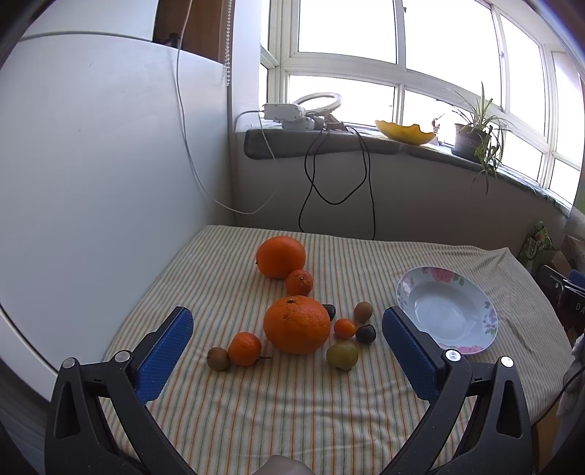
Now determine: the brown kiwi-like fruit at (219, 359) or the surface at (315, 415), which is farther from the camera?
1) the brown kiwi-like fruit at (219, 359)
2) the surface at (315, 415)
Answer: 1
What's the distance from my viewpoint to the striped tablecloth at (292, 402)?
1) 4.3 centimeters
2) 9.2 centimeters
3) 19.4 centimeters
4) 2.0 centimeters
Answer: 3
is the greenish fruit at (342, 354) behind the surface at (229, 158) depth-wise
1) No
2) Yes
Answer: 1
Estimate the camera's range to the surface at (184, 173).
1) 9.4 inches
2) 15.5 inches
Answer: 2
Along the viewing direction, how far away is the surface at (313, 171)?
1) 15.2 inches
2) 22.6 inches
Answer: 2
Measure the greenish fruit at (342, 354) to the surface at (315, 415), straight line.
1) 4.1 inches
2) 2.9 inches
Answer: 2
